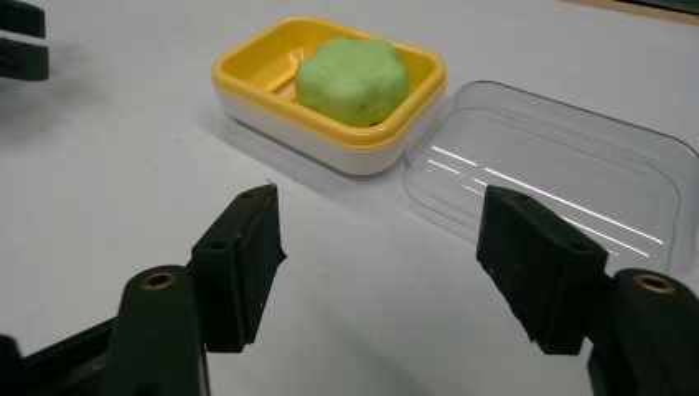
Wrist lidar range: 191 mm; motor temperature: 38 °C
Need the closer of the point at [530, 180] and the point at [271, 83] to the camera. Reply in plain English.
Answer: Should be the point at [530, 180].
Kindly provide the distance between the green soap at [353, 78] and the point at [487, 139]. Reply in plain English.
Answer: About 92 mm, straight-line.
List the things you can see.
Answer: Green flower-shaped object, yellow and white box, clear plastic lid, black gripper jaws
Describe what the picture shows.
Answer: A green flower-shaped object sits in a yellow and white box beside a clear plastic lid on a white surface, with black gripper jaws in the foreground.
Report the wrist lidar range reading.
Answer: The wrist lidar range reads 191 mm.
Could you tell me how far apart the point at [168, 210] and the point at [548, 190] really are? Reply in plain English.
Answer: Roughly 207 mm.
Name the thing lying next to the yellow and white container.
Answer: A clear plastic lid
